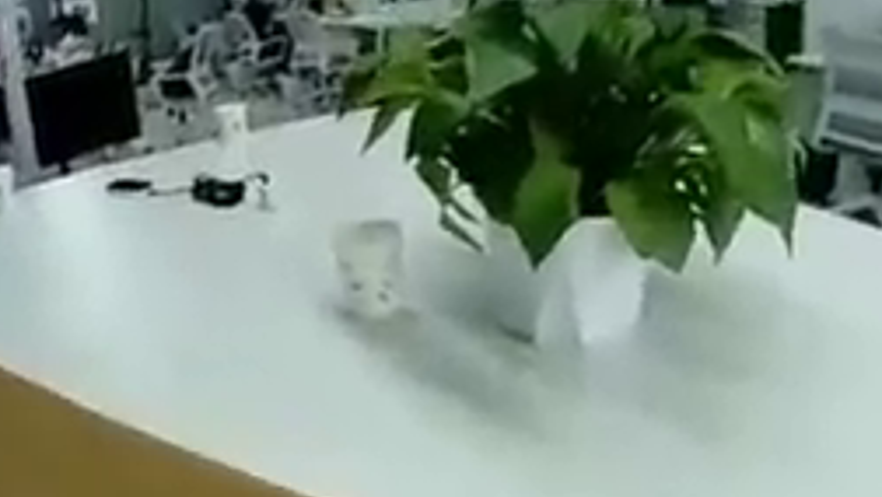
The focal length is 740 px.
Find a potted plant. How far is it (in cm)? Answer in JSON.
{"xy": [593, 141], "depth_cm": 54.3}
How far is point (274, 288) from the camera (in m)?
0.796
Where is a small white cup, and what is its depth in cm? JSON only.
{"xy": [369, 246], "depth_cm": 69.4}
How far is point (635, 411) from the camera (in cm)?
54.8
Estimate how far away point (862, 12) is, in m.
4.476
